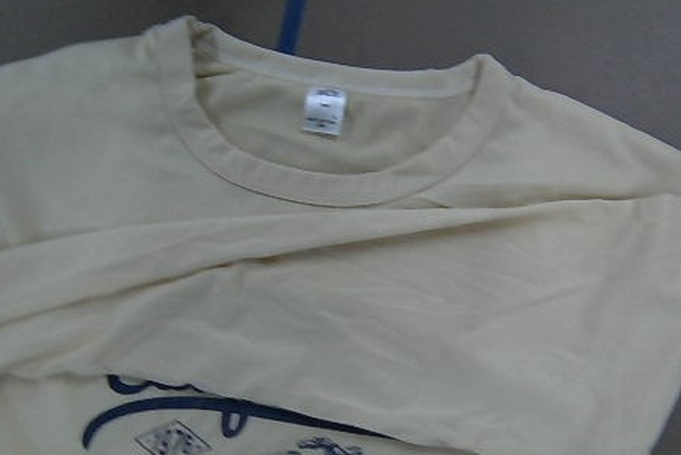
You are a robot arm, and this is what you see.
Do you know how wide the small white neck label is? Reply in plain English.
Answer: Probably around 2.2 centimetres.
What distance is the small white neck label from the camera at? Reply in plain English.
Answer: That's 39.0 centimetres.
